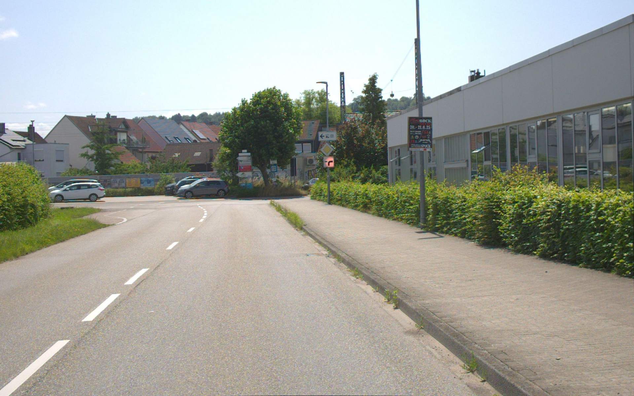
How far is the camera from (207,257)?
73.1 feet

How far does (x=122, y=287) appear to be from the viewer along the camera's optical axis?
16.3m

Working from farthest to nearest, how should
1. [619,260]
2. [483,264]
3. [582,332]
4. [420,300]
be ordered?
[483,264] → [619,260] → [420,300] → [582,332]

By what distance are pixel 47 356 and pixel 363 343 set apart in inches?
113

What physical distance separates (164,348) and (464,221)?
16.1 meters

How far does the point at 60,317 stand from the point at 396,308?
3.86m

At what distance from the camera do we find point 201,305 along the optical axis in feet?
44.9

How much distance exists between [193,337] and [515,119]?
2229 cm

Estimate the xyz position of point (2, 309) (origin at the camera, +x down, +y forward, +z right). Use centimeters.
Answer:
(143, 1408, -389)

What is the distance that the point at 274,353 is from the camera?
32.5 feet

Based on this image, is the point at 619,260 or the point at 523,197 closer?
the point at 619,260

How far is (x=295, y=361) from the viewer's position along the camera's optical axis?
9519mm

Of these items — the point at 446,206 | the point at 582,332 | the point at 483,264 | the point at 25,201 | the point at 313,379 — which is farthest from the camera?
the point at 25,201

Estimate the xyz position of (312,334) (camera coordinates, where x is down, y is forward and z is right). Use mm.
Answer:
(1379, 11205, -24)

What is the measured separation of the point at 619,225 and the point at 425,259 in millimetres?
4763

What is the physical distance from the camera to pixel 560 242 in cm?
1721

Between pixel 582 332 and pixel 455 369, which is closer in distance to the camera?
pixel 455 369

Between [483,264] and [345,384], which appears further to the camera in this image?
[483,264]

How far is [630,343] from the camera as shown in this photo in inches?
356

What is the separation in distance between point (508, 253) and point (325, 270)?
3.11 meters

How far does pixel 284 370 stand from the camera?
9.01 m

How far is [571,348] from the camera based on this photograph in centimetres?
900

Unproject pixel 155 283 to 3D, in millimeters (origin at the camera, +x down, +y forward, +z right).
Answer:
(1304, 16613, -2346)
